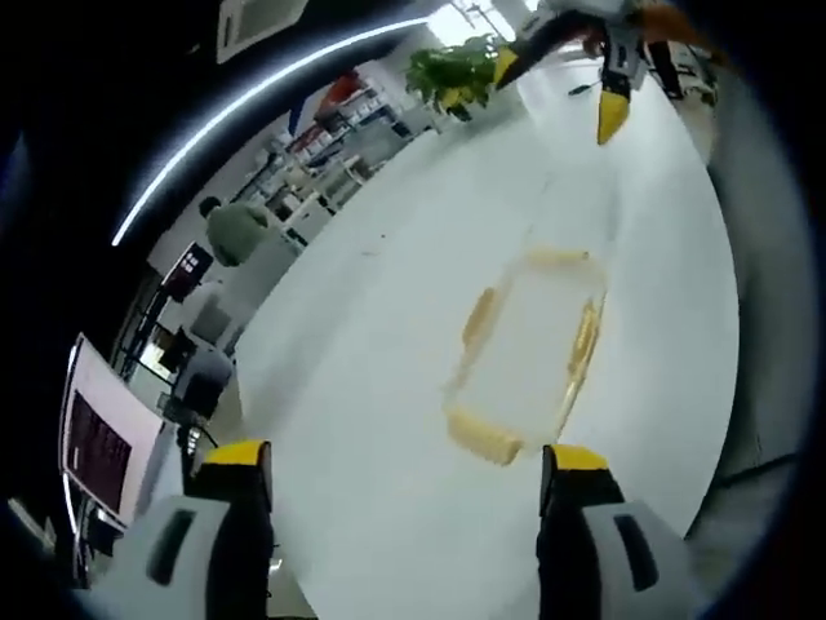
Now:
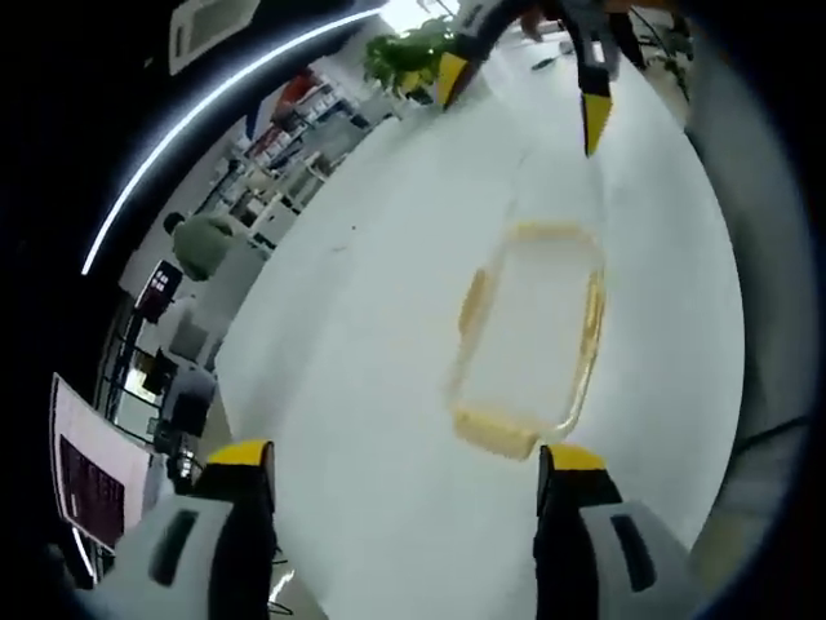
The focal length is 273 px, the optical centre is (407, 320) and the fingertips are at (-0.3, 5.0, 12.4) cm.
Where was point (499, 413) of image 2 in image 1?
[490, 420]
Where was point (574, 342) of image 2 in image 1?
[563, 363]
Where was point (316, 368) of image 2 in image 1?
[331, 365]
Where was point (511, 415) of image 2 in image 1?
[501, 422]
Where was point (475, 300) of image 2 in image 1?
[481, 315]
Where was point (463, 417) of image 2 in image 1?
[457, 422]
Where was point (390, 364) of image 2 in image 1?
[398, 367]
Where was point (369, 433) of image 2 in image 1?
[370, 429]
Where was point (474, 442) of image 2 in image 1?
[464, 446]
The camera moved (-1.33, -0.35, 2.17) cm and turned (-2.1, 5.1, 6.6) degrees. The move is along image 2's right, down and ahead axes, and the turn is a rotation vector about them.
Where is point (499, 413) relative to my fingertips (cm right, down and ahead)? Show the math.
Match in image 1: (490, 420)
Lens distortion: small
With the camera's turn undone = (490, 420) rotated by (2.1, -5.1, -6.6) degrees = (473, 398)
Shift in x = 473 − 499 = -26 px
Pixels from centre = 473 − 407 = 66 px
Depth = (focal length × move right − pixels from centre × move ahead) ÷ shift = (273 × (-1.33) − 66 × 2.17) ÷ (-26) = (-363.09 − 143.22) ÷ (-26) = -506.31 ÷ (-26) = 19.5 cm
Right of the camera ≈ 7.1 cm
Down from the camera ≈ 7.2 cm
From the fingertips = (right, down, depth) − fingertips = (7.1, 7.2, 19.5) − (-0.3, 5.0, 12.4) = (7.4, 2.2, 7.1) cm
Between the fingers? no
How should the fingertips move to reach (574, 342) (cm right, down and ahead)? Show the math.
Match in image 1: (563, 363)
Lens distortion: significant, but it mostly cancels in the depth
With the camera's turn undone = (563, 363) rotated by (2.1, -5.1, -6.6) degrees = (535, 335)
Shift in x = 535 − 574 = -39 px
Pixels from centre = 535 − 407 = 128 px
Depth = (focal length × move right − pixels from centre × move ahead) ÷ shift = (273 × (-1.33) − 128 × 2.17) ÷ (-39) = (-363.09 − 277.76) ÷ (-39) = -640.85 ÷ (-39) = 16.4 cm
Right of the camera ≈ 11.7 cm
Down from the camera ≈ 1.5 cm
From the fingertips = (right, down, depth) − fingertips = (11.7, 1.5, 16.4) − (-0.3, 5.0, 12.4) = (12.0, -3.5, 4.0) cm
Between the fingers? no
